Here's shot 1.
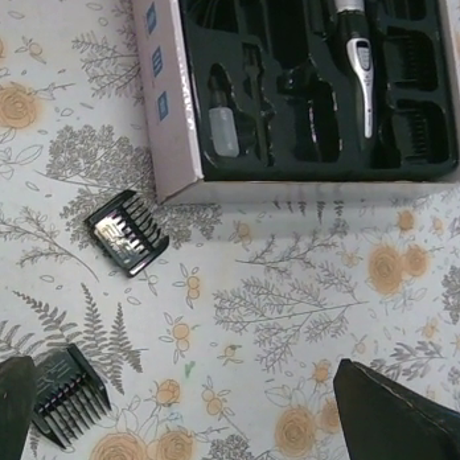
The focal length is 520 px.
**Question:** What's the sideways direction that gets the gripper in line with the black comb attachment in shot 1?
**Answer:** Left.

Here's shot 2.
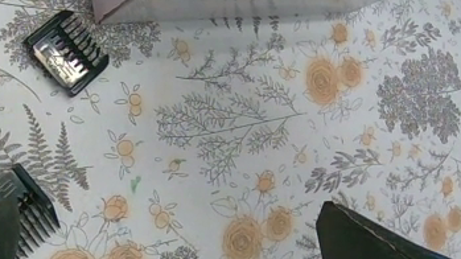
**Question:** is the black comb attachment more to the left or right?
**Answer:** Left.

